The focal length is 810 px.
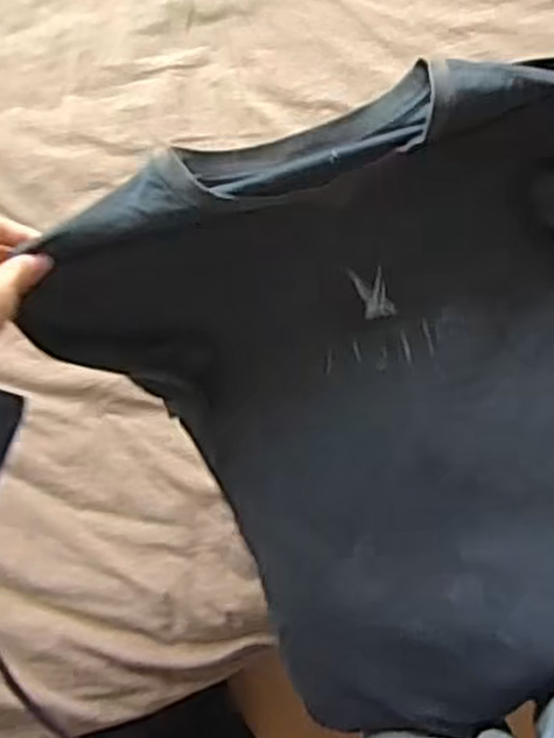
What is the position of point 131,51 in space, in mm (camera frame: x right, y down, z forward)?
(-140, -321, 868)

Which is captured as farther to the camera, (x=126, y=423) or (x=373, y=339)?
(x=126, y=423)

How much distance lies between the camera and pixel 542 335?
0.61m

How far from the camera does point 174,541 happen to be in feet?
2.96

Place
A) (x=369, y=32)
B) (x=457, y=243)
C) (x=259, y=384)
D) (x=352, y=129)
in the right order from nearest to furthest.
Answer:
1. (x=352, y=129)
2. (x=457, y=243)
3. (x=259, y=384)
4. (x=369, y=32)

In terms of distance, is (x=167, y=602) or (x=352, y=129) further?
(x=167, y=602)

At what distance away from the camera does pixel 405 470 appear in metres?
0.69

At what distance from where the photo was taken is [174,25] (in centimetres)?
85.8

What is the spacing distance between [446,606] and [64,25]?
2.292 ft

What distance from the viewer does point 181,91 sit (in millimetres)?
861

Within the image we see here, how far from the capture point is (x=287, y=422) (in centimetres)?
71.2

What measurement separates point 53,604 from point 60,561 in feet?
0.15

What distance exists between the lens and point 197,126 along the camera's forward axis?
2.823ft

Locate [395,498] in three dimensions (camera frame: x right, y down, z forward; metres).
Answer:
(0.106, 0.113, 0.702)

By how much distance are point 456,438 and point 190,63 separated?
18.79 inches

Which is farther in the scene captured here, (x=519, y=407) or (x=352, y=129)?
(x=519, y=407)

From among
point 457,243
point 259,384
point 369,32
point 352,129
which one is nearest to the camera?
point 352,129

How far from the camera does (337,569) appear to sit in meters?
0.75

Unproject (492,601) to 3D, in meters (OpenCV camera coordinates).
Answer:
(0.189, 0.202, 0.685)

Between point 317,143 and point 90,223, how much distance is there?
157mm

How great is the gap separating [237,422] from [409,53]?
16.38 inches

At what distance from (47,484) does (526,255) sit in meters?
0.55

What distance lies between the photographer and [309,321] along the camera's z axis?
0.67 metres
